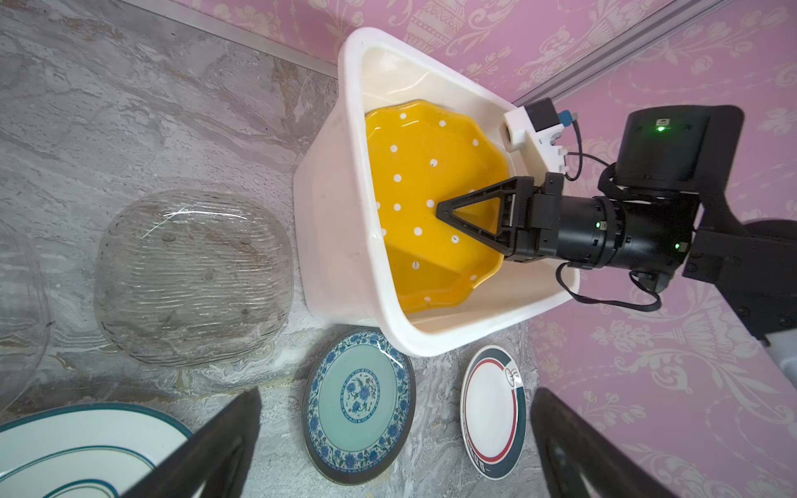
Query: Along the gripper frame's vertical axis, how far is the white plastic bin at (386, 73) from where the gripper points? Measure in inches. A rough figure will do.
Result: Up 4 inches.
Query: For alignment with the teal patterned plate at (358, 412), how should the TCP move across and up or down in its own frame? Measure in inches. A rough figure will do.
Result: Left 2 inches; down 9 inches.
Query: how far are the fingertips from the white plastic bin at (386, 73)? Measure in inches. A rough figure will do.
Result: ~10 inches.
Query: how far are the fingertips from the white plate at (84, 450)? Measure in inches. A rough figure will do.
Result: ~10 inches.
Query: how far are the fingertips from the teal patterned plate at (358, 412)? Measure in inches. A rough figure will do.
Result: ~11 inches.
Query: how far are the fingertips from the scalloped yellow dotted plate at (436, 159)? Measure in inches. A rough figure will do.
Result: ~9 inches.
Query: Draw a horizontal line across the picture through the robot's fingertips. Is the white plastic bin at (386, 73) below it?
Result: No.
